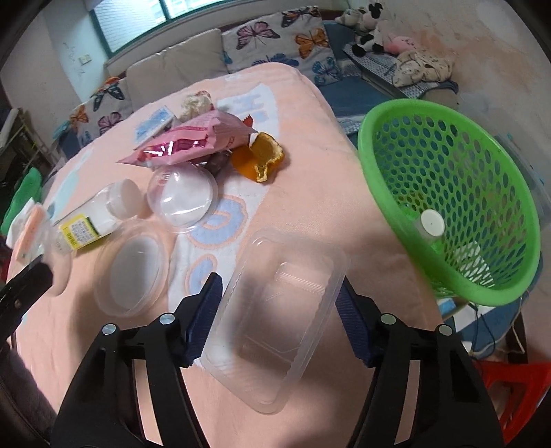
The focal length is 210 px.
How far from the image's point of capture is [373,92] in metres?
0.839

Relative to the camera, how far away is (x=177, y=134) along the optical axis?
0.482ft

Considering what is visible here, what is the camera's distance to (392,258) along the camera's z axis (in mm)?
128

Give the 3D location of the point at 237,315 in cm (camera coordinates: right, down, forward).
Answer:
(-2.7, 6.2, 13.1)

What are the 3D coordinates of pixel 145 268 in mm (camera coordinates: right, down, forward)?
(-119, 42, 162)

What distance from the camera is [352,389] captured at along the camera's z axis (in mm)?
91

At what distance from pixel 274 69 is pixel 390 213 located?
39.4cm

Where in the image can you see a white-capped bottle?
(432, 222)

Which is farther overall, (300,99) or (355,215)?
(300,99)

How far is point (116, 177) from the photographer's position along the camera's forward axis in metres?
0.261

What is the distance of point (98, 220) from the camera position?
0.157m

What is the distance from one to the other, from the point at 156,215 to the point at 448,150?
0.411 metres

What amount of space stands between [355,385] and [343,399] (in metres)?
0.012

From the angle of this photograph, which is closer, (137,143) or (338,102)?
(137,143)

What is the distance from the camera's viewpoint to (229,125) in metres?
0.140

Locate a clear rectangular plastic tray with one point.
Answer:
(278, 316)

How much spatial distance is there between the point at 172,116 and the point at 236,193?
128 mm

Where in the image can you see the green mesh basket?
(447,207)

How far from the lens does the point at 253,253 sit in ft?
0.502

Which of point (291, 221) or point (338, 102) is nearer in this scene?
point (291, 221)
